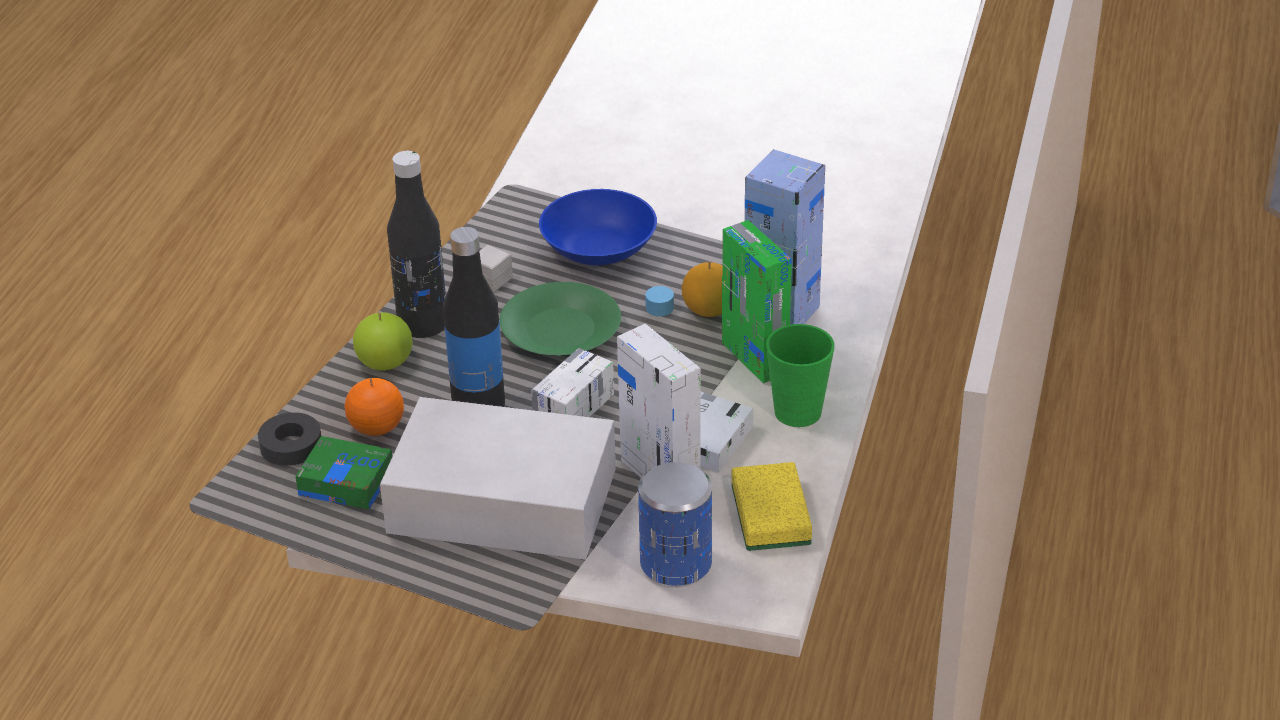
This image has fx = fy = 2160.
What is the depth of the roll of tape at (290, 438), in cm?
233.4
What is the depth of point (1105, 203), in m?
3.78
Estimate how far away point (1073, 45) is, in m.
2.62
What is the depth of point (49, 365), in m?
3.48
